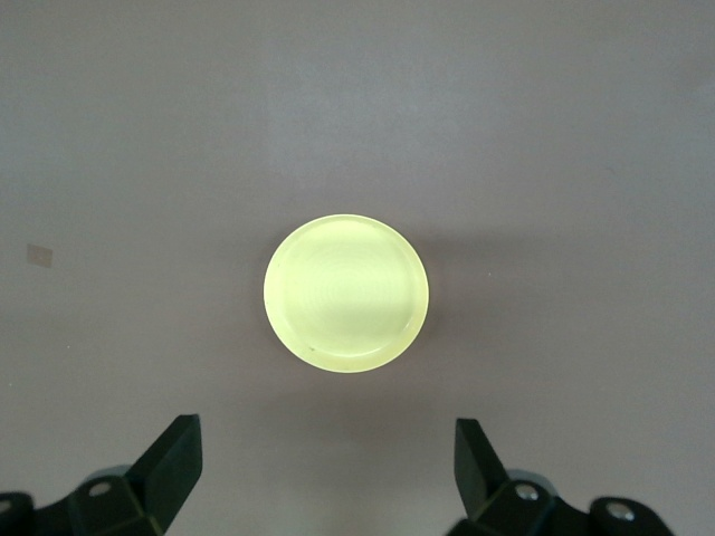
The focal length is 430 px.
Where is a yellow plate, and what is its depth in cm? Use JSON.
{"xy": [346, 290], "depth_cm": 50.2}
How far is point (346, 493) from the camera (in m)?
0.564
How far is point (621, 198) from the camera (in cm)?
46.7
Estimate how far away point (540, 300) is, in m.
0.496
